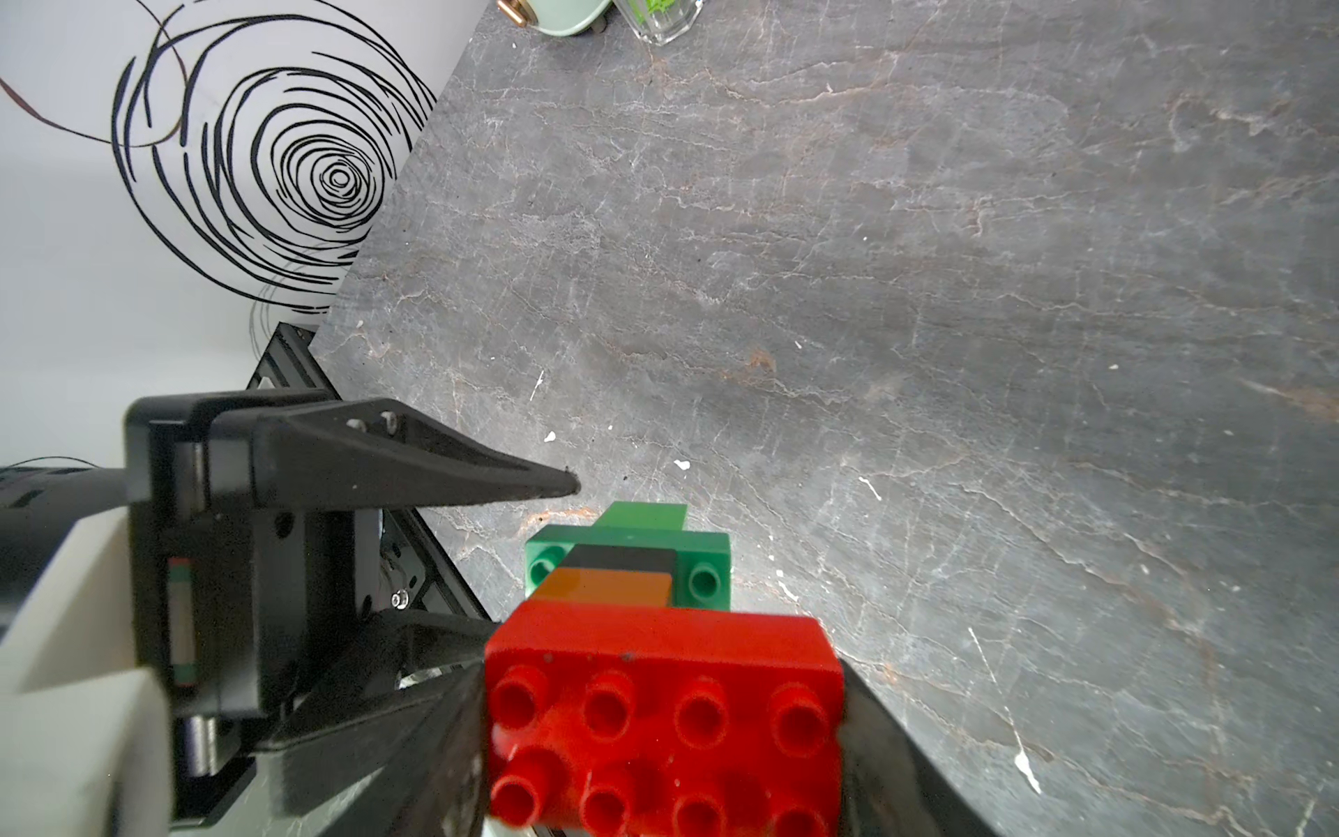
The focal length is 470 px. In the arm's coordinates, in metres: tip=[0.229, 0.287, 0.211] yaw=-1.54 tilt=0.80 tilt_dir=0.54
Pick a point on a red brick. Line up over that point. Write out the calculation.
Red brick: at (662, 717)
Going straight down, the gripper lands at: (658, 684)
Gap right in the image ≈ 0.012 m
Gap up in the image ≈ 0.003 m
Image right, in the arm's axes = (cos(yaw), sin(yaw)) = (cos(-1.54), sin(-1.54)) = (0.031, -1.000)
Image up, in the arm's axes = (-sin(yaw), cos(yaw)) = (1.000, 0.031)
Move = gap right × image right + gap up × image up = 0.012 × (0.031, -1.000) + 0.003 × (1.000, 0.031) = (0.003, -0.012) m
Target = tip + move = (0.229, 0.287) + (0.003, -0.012) = (0.232, 0.275) m
Distance to move = √(0.003² + (-0.012)²) = 0.012 m
Lined up before the move (within 0.02 m)? 0.012 < 0.02, so yes
